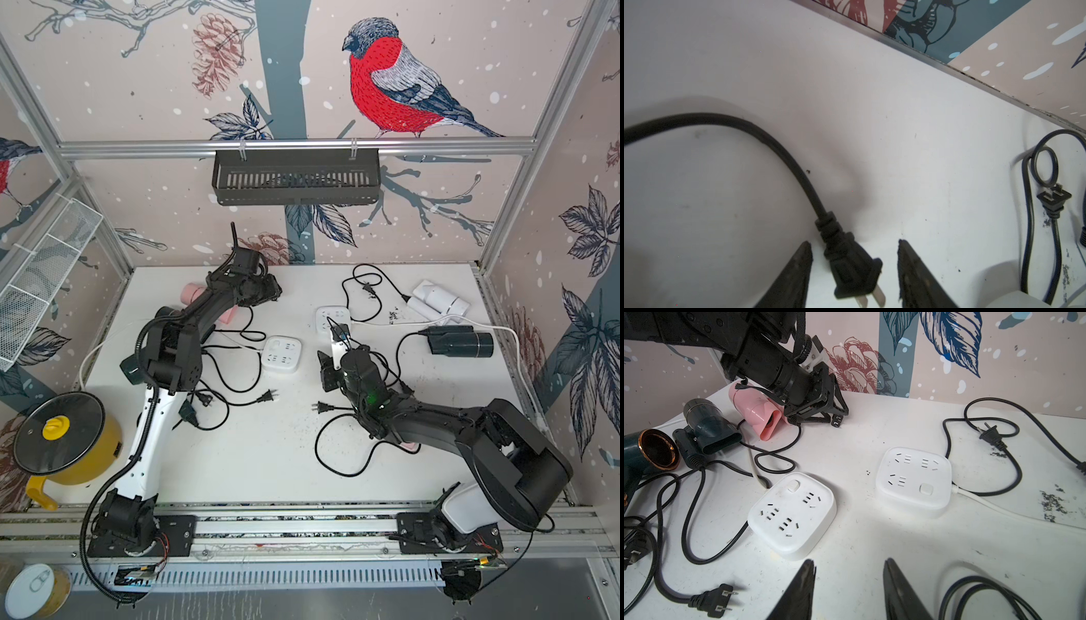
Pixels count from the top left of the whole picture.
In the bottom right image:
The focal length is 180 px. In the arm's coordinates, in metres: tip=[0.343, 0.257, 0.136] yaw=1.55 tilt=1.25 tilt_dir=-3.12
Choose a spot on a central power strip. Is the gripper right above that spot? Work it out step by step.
Central power strip: pixel (791, 514)
Spot straight below the gripper: (861, 609)
Offset right in the image ≈ -0.086 m
Offset up in the image ≈ 0.088 m
Image right, in the arm's axes = (cos(yaw), sin(yaw)) = (cos(1.55), sin(1.55)) = (0.021, 1.000)
Image up, in the arm's axes = (-sin(yaw), cos(yaw)) = (-1.000, 0.021)
Move = offset right · image right + offset up · image up = -0.086 · (0.021, 1.000) + 0.088 · (-1.000, 0.021) = (-0.090, -0.084) m
Target = tip + move = (0.343, 0.257) + (-0.090, -0.084) = (0.253, 0.173) m
Length of the move = √((-0.090)² + (-0.084)²) = 0.123 m
Lined up (within 0.02 m)? 0.123 ≥ 0.02, so no
